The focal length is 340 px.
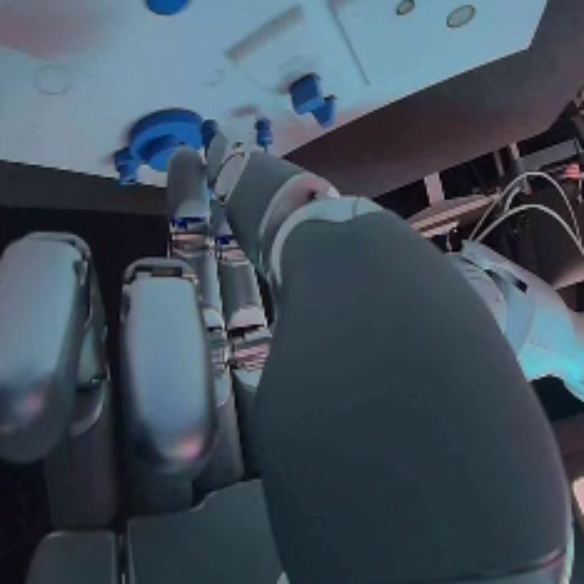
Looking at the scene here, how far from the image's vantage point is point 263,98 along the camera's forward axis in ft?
0.802

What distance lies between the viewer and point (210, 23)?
161 mm

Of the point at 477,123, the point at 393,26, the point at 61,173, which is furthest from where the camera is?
the point at 477,123

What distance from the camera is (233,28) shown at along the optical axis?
0.555ft

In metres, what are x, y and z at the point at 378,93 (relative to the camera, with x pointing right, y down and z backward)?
(0.079, -0.146, -0.283)

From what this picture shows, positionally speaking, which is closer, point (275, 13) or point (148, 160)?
point (275, 13)

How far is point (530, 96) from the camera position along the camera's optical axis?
376mm

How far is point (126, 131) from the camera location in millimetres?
224

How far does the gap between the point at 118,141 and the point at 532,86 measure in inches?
19.15

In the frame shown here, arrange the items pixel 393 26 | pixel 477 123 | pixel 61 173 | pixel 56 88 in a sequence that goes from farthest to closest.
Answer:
pixel 477 123 > pixel 61 173 > pixel 393 26 > pixel 56 88

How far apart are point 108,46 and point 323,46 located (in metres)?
0.136

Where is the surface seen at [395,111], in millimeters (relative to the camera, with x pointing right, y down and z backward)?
(118, -165, -350)

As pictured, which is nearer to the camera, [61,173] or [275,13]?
[275,13]

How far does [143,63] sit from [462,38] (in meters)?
0.241

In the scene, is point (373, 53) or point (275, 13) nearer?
point (275, 13)

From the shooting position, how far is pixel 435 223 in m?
1.637

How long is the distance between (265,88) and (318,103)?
0.133 ft

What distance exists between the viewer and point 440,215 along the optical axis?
1563 mm

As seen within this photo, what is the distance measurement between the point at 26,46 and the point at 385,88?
0.277 meters

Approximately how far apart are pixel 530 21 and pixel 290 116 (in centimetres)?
22.9

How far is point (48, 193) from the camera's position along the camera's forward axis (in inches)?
10.64

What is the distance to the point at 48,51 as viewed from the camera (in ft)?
0.431

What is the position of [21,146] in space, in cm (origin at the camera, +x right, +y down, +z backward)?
(-19.4, -8.2, -18.6)
